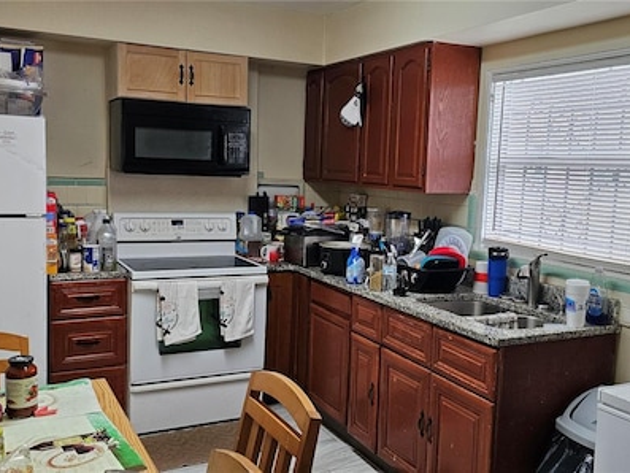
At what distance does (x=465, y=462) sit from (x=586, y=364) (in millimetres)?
624

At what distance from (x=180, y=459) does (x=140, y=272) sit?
3.21 feet

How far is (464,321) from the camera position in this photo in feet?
8.69

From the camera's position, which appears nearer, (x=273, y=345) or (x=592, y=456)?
(x=592, y=456)

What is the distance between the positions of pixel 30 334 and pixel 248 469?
231cm

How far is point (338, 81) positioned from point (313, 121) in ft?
1.38

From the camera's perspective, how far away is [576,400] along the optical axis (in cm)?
256

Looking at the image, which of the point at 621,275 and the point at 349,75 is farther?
the point at 349,75

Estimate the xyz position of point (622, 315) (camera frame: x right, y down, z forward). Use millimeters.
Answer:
(1253, 320, 2654)

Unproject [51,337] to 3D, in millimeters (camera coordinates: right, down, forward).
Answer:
(-1338, 513, 3461)

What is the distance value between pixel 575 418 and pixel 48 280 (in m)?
2.56

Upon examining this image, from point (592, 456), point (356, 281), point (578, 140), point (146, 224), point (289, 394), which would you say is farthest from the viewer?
point (146, 224)

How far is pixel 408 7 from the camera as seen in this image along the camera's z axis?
336 cm

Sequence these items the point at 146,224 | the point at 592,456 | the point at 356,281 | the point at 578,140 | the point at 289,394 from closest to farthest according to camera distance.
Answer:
1. the point at 289,394
2. the point at 592,456
3. the point at 578,140
4. the point at 356,281
5. the point at 146,224

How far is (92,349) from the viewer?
3562 millimetres

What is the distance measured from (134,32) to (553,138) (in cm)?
230

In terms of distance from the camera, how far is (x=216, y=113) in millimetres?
3957

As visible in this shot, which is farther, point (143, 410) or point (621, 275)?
point (143, 410)

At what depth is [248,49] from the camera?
4019mm

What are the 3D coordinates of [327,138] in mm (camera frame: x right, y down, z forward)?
(83, -623, 4251)

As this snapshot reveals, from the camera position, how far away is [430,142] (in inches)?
131

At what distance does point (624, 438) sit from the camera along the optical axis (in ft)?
6.24

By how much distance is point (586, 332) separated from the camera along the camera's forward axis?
8.49 ft
